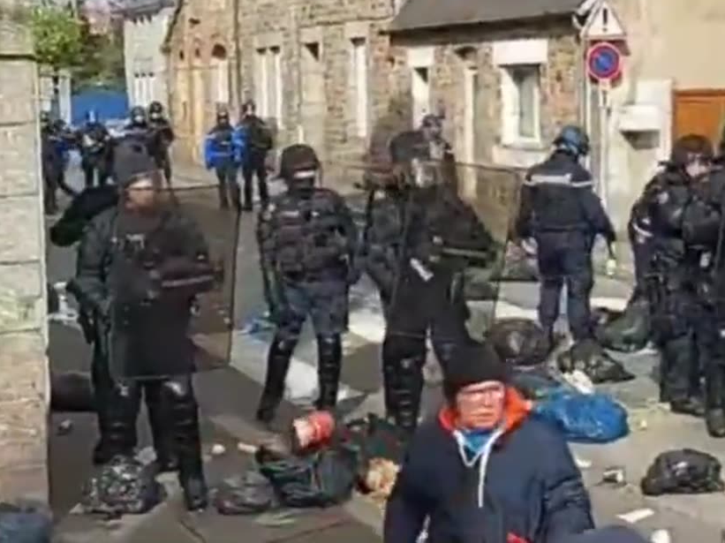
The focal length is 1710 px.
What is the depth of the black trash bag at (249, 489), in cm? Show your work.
Edge pixels: (213, 493), (275, 493)
Actual size ~ 29.5 cm
Size in the image = 275 - 213 = 62 px
Distance from the camera = focal length * actual size / size in the image = 1710 * 29.5 / 62 = 813.6 cm
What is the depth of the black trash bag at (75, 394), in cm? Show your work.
Edge pixels: (50, 392), (94, 392)
Actual size ~ 24.7 cm
Size in the image = 94 - 50 = 44 px
Distance from the camera = focal length * actual size / size in the image = 1710 * 24.7 / 44 = 959.9 cm
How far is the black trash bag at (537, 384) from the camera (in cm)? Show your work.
Edge pixels: (512, 382), (562, 382)
Actual size ~ 29.3 cm
Size in the image = 562 - 512 = 50 px
Distance from the camera = focal length * actual size / size in the image = 1710 * 29.3 / 50 = 1002.1 cm
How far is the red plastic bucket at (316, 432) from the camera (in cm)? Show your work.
Edge pixels: (291, 427), (336, 427)
Actual size ~ 22.3 cm
Size in the image = 336 - 291 = 45 px
Distance from the camera = focal length * actual size / size in the image = 1710 * 22.3 / 45 = 847.4 cm
